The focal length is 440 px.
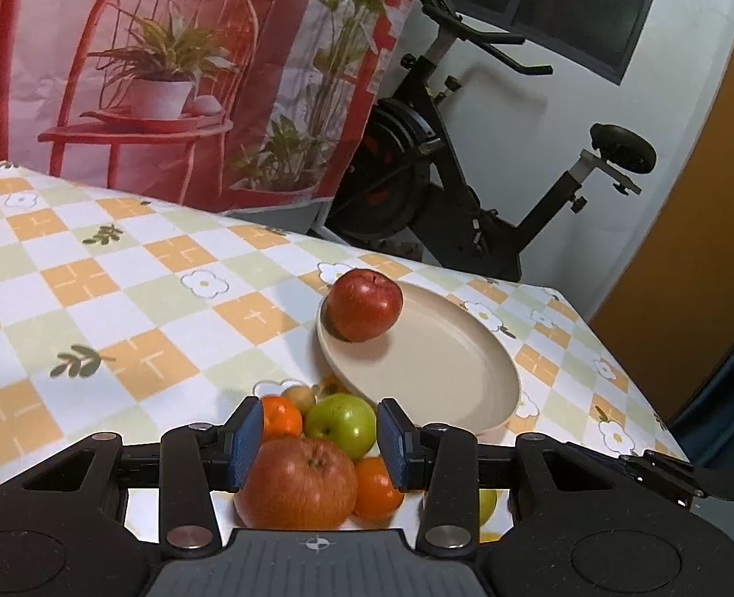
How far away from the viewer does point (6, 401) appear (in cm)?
19.6

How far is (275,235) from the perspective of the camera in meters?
0.50

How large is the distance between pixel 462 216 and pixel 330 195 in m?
0.45

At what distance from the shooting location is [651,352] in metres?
0.81

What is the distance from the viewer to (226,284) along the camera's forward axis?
1.259 feet

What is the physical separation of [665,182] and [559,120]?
0.42 m

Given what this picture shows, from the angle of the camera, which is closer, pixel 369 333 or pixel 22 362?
pixel 22 362

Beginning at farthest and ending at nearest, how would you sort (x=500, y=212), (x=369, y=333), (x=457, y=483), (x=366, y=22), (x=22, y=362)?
(x=500, y=212)
(x=366, y=22)
(x=369, y=333)
(x=22, y=362)
(x=457, y=483)

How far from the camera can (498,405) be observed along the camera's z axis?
0.37 metres

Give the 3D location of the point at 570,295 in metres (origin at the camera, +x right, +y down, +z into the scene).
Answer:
(0.731, -0.012, 1.447)

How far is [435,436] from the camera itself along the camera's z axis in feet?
0.36

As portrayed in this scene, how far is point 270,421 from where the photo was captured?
0.25 metres

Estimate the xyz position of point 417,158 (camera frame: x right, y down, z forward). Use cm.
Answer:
(16.5, -43.9, 132.7)

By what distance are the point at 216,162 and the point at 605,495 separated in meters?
1.05

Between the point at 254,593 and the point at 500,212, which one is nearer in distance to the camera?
the point at 254,593

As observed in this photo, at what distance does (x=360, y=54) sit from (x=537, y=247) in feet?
2.91

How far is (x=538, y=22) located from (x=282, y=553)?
71.00 inches

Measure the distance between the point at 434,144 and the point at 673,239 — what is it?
2.601 feet

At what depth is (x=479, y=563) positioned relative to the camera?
2.24 inches

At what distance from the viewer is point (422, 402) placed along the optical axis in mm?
352

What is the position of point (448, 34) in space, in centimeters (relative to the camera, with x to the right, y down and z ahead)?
(27.7, -82.3, 117.5)

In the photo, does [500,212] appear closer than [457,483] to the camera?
No

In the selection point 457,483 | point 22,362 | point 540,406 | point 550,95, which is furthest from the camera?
point 550,95
